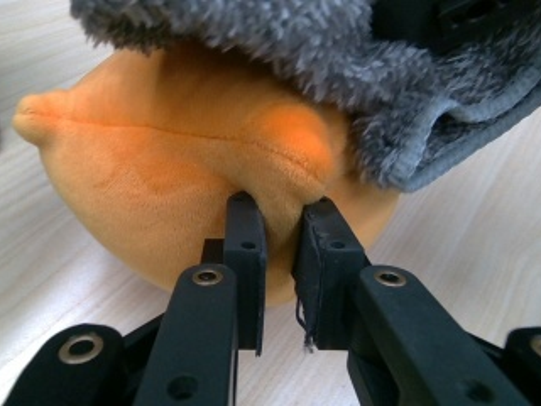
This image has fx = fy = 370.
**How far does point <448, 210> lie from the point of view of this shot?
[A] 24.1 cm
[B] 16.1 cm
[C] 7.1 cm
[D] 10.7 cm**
[A] 24.1 cm

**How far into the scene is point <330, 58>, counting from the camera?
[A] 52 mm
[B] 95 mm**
[B] 95 mm

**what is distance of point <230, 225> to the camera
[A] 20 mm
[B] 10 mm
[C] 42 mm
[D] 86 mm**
[D] 86 mm

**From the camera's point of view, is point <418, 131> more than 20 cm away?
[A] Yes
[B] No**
[B] No

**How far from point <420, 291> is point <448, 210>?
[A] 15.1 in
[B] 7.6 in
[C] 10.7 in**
[B] 7.6 in

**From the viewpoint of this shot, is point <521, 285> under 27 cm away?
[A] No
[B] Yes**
[B] Yes

